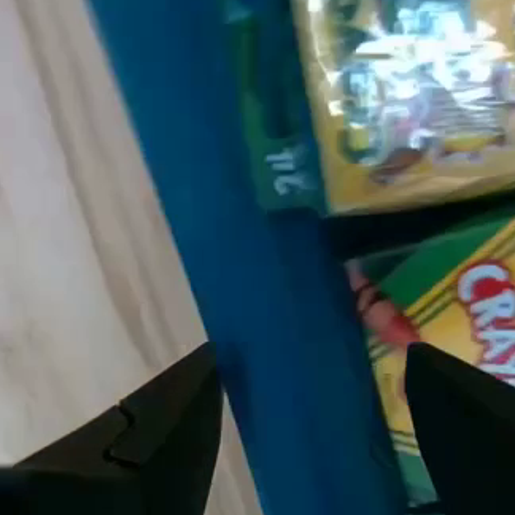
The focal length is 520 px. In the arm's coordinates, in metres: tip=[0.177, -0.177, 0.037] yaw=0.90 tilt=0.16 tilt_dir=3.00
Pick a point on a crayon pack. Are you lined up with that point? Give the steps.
Crayon pack: pixel (491, 88)
Going straight down, the gripper lands at: (315, 335)
Offset right in the picture ≈ 0.036 m
Offset up in the picture ≈ 0.056 m
Picture right, in the arm's axes = (cos(yaw), sin(yaw)) = (cos(0.90), sin(0.90)) = (0.622, 0.783)
Picture up, in the arm's axes = (-sin(yaw), cos(yaw)) = (-0.783, 0.622)
Move = offset right · picture right + offset up · picture up = 0.036 · (0.622, 0.783) + 0.056 · (-0.783, 0.622) = (-0.021, 0.063) m
New position = tip + move = (0.177, -0.177) + (-0.021, 0.063) = (0.156, -0.114) m
Length of the move = √((-0.021)² + 0.063²) = 0.066 m
Lined up (within 0.02 m)? 0.066 ≥ 0.02, so no
